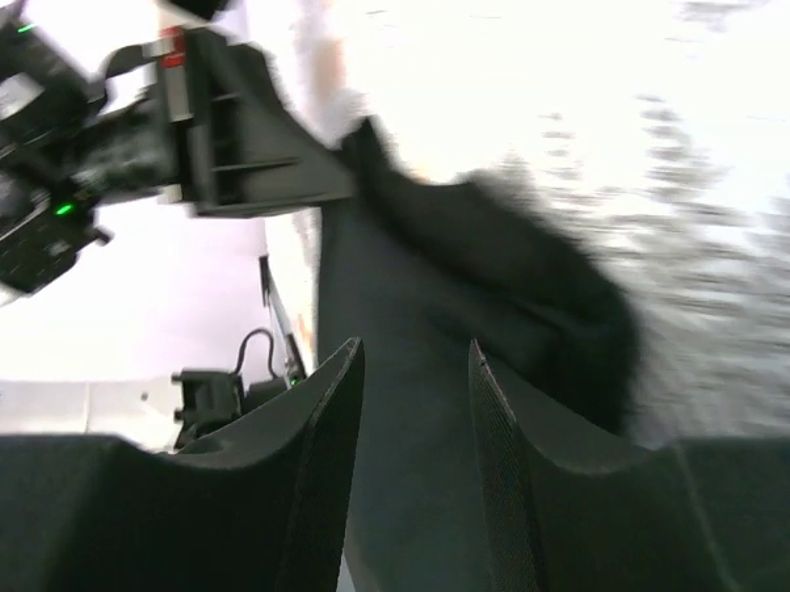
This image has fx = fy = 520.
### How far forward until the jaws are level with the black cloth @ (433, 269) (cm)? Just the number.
3.7

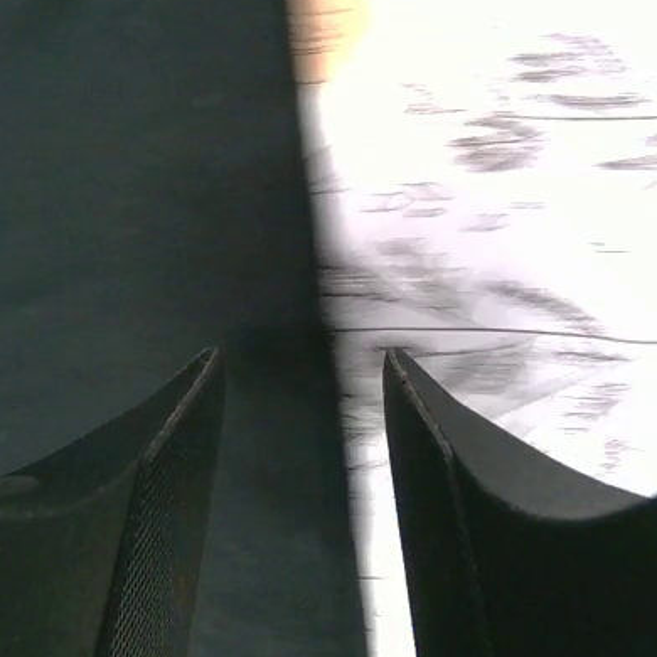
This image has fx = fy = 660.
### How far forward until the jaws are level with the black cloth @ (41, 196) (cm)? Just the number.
3.7

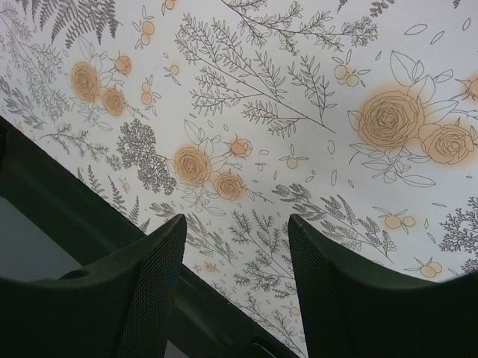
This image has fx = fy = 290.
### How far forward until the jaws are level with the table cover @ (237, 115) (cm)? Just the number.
12.1

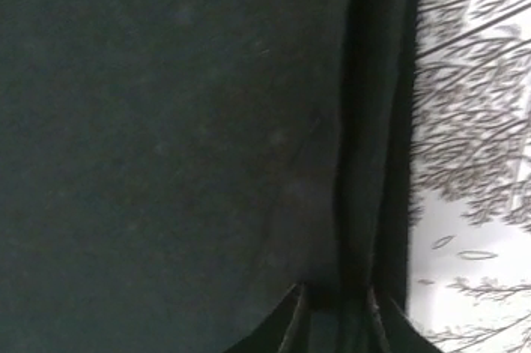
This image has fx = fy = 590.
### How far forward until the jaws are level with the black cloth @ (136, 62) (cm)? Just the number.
3.1

